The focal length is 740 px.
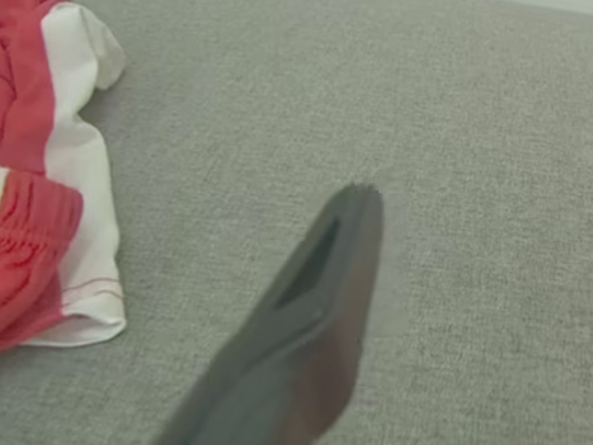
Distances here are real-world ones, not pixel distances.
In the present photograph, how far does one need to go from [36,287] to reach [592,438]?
0.145m

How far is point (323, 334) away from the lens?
0.274 ft

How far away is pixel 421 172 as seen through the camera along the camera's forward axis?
26.4cm

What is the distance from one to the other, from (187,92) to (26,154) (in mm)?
72

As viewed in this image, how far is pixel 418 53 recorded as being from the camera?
0.335 metres

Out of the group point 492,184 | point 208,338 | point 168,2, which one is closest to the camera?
point 208,338

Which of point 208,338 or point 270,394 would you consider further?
point 208,338

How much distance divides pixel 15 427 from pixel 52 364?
18mm

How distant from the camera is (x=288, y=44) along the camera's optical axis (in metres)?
0.345

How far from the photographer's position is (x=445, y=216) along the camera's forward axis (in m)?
0.246

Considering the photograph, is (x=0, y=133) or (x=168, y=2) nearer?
(x=0, y=133)

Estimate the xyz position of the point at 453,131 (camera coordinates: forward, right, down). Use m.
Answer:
(0.282, 0.059, -0.035)

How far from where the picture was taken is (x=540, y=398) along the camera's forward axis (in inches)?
7.67

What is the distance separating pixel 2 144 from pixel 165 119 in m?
0.057

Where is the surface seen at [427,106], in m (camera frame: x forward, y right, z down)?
(0.297, 0.052, -0.047)

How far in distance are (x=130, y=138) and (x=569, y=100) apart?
0.176 meters

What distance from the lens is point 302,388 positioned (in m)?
0.082

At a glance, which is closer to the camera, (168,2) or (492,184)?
(492,184)

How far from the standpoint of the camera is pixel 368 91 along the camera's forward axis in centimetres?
30.8

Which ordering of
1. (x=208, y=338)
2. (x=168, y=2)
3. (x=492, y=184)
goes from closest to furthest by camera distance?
(x=208, y=338), (x=492, y=184), (x=168, y=2)

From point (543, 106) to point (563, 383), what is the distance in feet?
0.454

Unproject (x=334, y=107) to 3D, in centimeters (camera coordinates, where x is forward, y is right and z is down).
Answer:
(29.9, 1.4, -4.6)

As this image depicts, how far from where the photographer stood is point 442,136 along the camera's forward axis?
279 mm
